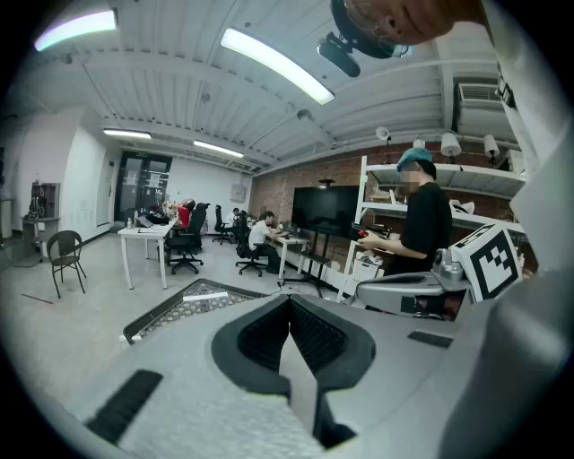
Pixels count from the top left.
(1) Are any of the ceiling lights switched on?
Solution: Yes, they are on.
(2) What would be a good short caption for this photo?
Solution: Fisheye gripper view of a busy workshop office
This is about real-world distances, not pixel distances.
(3) Find the distance between the spot at pixel (162, 237) and the spot at pixel (166, 219).
Solution: roughly 2.9 ft
(4) Say whether the point near (193, 300) sits closer to the lens than the spot at pixel (184, 132) does. Yes or no?
Solution: Yes
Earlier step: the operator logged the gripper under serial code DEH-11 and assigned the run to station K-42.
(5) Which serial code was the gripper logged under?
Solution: The gripper was logged under serial code DEH-11.
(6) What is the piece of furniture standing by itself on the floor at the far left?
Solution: A dark chair
(7) Range to the spot at pixel (297, 132)?
Solution: Estimated at 8.0 ft.
(8) What's the spatial distance between the point near (193, 300) and the spot at pixel (315, 140)?
Solution: Estimated: 10.8 ft.
